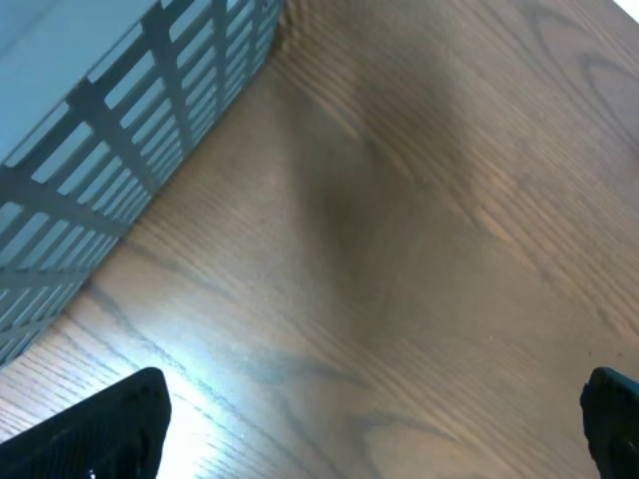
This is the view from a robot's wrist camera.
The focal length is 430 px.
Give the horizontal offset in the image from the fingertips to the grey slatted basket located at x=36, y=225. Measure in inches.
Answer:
Relative to the jaws, the side-to-side position of the grey slatted basket located at x=36, y=225 is 5.6 inches left.
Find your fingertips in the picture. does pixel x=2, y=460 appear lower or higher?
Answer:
In the picture, pixel x=2, y=460 appears lower than the fingertips.
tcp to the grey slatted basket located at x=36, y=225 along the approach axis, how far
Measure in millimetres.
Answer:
The approach-axis offset between the TCP and the grey slatted basket located at x=36, y=225 is 95 millimetres.
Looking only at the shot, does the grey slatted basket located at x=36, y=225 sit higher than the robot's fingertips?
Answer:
Yes.
